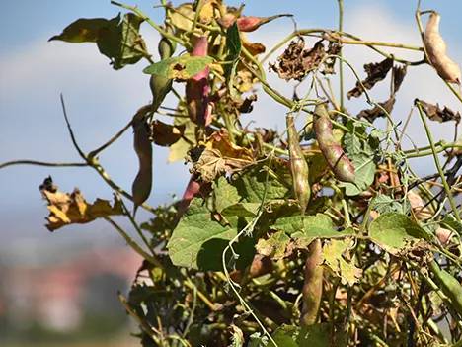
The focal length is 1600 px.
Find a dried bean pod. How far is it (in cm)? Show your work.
Position in the image: (142, 155)
Edges: (141, 204), (143, 106)
Size in pixels = sqrt((143 - 141)**2 + (204 - 106)**2) = 98 px
Real size ~ 11.4 cm
Depth = focal length * real size / size in pixels = 1600 * 11.4 / 98 = 186.1 cm
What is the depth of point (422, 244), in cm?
153.4
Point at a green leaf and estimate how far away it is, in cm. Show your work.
Position in the image: (110, 38)
Edges: (50, 38), (145, 44)
Size in pixels = sqrt((145 - 50)**2 + (44 - 38)**2) = 95 px
Real size ~ 11.3 cm
Depth = focal length * real size / size in pixels = 1600 * 11.3 / 95 = 190.3 cm
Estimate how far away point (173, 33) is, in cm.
187.2
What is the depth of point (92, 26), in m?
1.898
